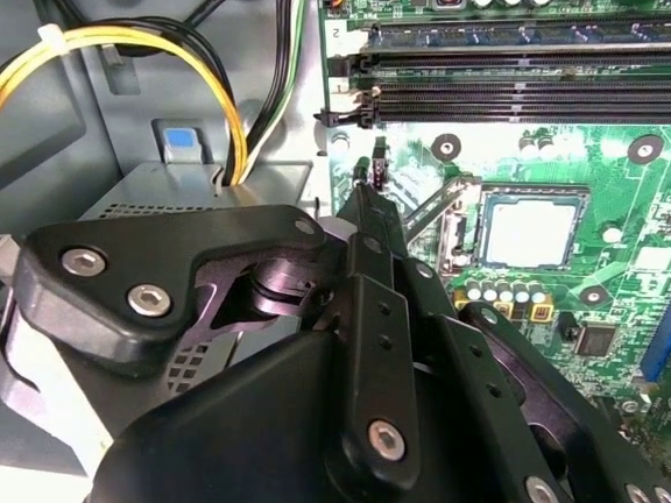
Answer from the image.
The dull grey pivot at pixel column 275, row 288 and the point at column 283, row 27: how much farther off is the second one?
~2.0 inches.

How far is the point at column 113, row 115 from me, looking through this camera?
~8.4 inches.

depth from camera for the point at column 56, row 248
~2.9 inches.

